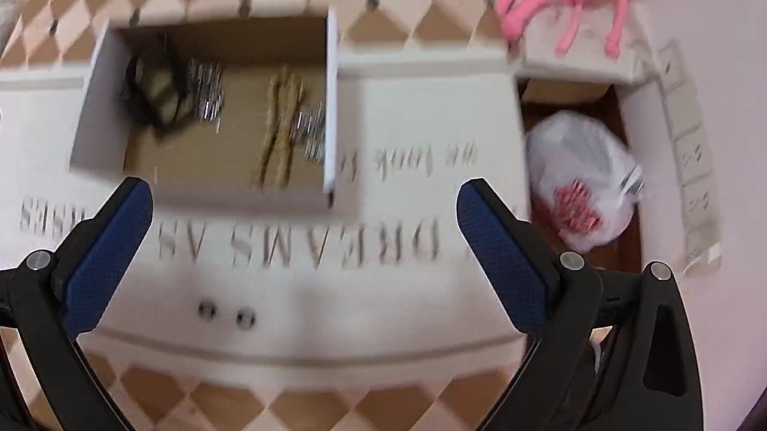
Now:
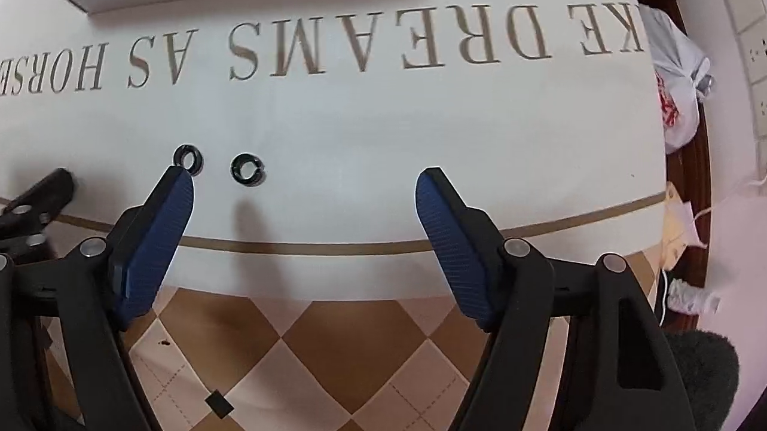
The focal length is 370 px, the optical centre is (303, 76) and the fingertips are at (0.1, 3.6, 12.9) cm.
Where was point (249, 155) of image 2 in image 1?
[247, 310]
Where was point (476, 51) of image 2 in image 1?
[390, 257]
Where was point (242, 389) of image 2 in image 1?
out of view
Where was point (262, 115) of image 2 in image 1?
[253, 287]
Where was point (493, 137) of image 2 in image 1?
[393, 309]
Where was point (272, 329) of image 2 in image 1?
[260, 403]
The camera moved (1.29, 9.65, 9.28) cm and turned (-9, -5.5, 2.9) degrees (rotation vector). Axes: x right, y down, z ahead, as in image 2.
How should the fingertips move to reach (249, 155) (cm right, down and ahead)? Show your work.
Match in image 1: (247, 310)
Lens distortion: too large to triangulate
Depth by eye: about 15.3 cm
Right of the camera = (x - centre x) * depth / focal length = (249 - 303) * 15.3 / 370 = -2.2 cm
Down from the camera = (y - centre y) * depth / focal length = (155 - 76) * 15.3 / 370 = 3.3 cm
From the fingertips = (right, down, depth) - fingertips = (-2.2, 3.3, 15.3) - (0.1, 3.6, 12.9) = (-2.3, -0.3, 2.4) cm
Is that point where the fingertips would close? no
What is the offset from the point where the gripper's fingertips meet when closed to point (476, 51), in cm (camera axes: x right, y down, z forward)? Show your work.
Match in image 1: (390, 257)
Lens distortion: too large to triangulate
Depth by eye: about 15.0 cm
Right of the camera: about 7.6 cm
Down from the camera: about -1.1 cm
From the fingertips = (right, down, depth) - fingertips = (7.6, -1.1, 15.0) - (0.1, 3.6, 12.9) = (7.5, -4.7, 2.1) cm
Is that point where the fingertips would close? no
